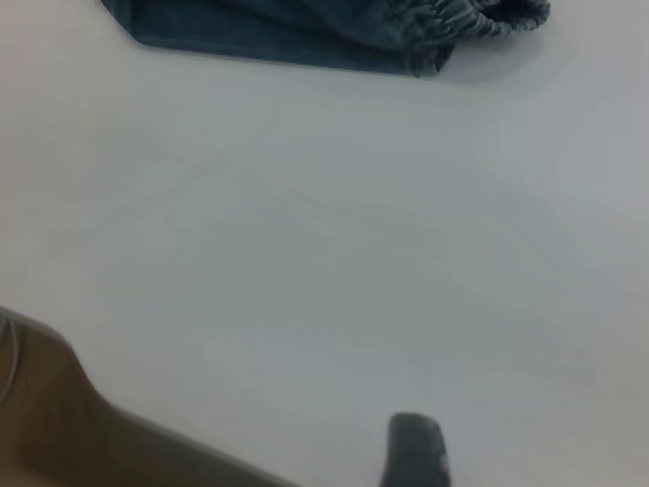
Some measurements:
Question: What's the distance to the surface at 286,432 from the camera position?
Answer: Estimated at 40.4 cm.

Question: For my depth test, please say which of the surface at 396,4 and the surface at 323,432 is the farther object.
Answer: I'd go with the surface at 396,4.

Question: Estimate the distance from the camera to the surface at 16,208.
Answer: The surface at 16,208 sits about 47.9 cm away.

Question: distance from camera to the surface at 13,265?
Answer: It's 46.0 cm away.

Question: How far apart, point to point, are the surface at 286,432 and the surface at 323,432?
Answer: Roughly 1.9 cm in a straight line.

